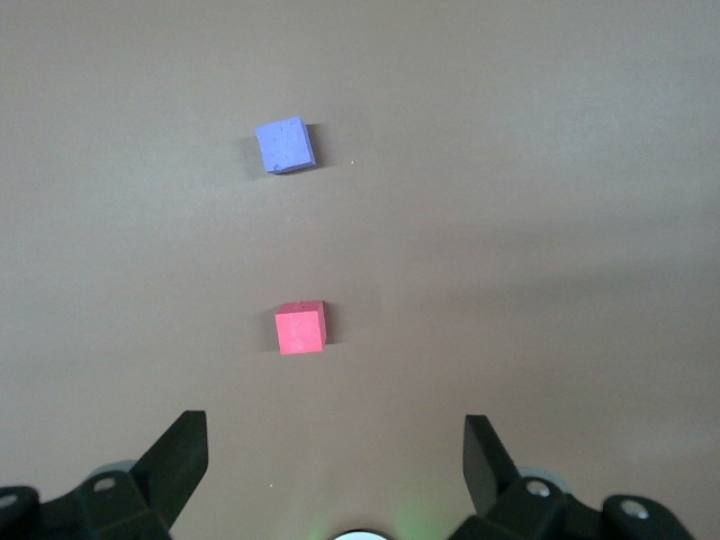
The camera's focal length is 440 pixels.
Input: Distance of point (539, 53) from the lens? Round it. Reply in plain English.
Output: About 23 inches from the camera.
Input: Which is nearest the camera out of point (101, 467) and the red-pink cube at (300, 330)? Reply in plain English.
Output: It looks like the red-pink cube at (300, 330) is nearer.
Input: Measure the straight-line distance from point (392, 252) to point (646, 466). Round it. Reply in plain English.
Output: 21 inches
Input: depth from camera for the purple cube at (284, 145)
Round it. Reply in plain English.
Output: About 22 inches.
